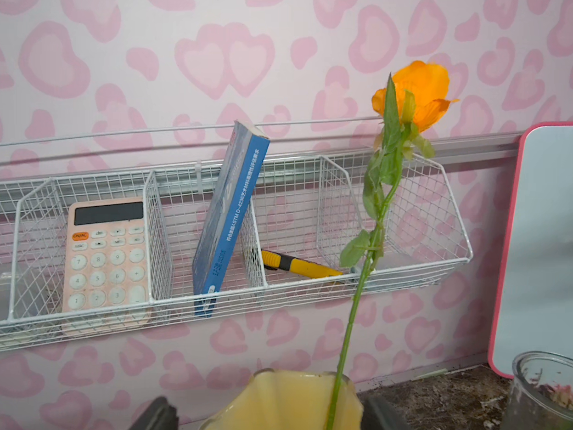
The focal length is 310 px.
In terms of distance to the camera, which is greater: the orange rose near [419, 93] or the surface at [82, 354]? The surface at [82, 354]
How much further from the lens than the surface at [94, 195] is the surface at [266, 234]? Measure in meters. 0.084 meters
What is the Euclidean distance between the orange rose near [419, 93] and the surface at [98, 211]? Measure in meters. 0.347 meters
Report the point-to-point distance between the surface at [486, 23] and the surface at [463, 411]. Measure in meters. 0.528 meters
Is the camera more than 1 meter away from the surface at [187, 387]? No
